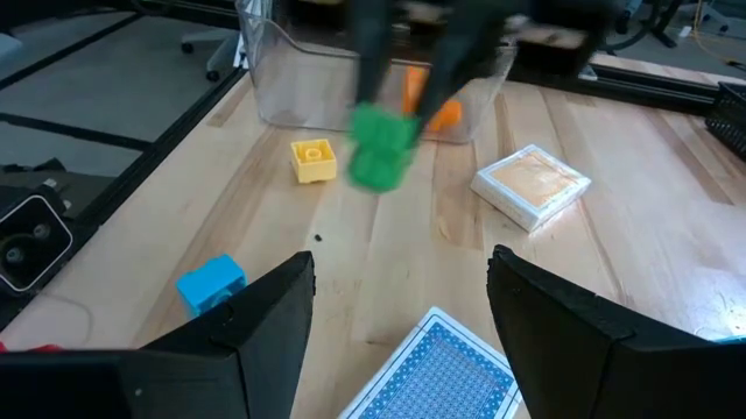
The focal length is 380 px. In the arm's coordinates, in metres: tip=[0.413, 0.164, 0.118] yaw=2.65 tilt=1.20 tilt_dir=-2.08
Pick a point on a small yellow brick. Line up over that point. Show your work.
Small yellow brick: pixel (315, 161)
Where the gripper would land: below the picture
Error right in the picture ≈ -0.052 m
Error up in the picture ≈ 0.190 m
Picture right, in the arm's axes = (cos(yaw), sin(yaw)) = (cos(2.65), sin(2.65)) = (-0.882, 0.472)
Picture up, in the arm's axes = (-sin(yaw), cos(yaw)) = (-0.472, -0.882)
Move = error right × picture right + error up × picture up = -0.052 × (-0.882, 0.472) + 0.190 × (-0.472, -0.882) = (-0.044, -0.192) m
Target = tip + move = (0.413, 0.164) + (-0.044, -0.192) = (0.369, -0.028) m
Distance to move = √((-0.044)² + (-0.192)²) = 0.197 m
Lined up before moving (within 0.02 m)? 0.197 ≥ 0.02, so no
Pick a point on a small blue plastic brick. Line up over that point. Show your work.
Small blue plastic brick: pixel (208, 285)
Where the gripper would land: below the picture
Error right in the picture ≈ -0.095 m
Error up in the picture ≈ 0.056 m
Picture right, in the arm's axes = (cos(yaw), sin(yaw)) = (cos(2.65), sin(2.65)) = (-0.882, 0.472)
Picture up, in the arm's axes = (-sin(yaw), cos(yaw)) = (-0.472, -0.882)
Move = error right × picture right + error up × picture up = -0.095 × (-0.882, 0.472) + 0.056 × (-0.472, -0.882) = (0.057, -0.094) m
Target = tip + move = (0.413, 0.164) + (0.057, -0.094) = (0.470, 0.070) m
Distance to move = √(0.057² + (-0.094)²) = 0.110 m
Lined up before moving (within 0.02 m)? 0.110 ≥ 0.02, so no
